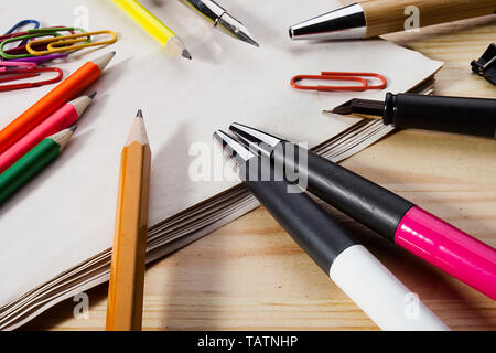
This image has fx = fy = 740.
The image puts the yellow paper clip @ (x=68, y=43) at a depth of 23.7 centimeters.
Of the yellow pencil @ (x=129, y=234) and the red paper clip @ (x=340, y=77), the camera is closer to the yellow pencil.
A straight line from the spot at pixel (x=165, y=99) to the fountain pen nib @ (x=359, y=107) would be 5.7 centimeters long.
Seen from the camera, the fountain pen nib @ (x=359, y=107) lies at a depth of 20.3 centimeters.
The pen nib @ (x=235, y=29) sits 23.3 centimeters from the camera.
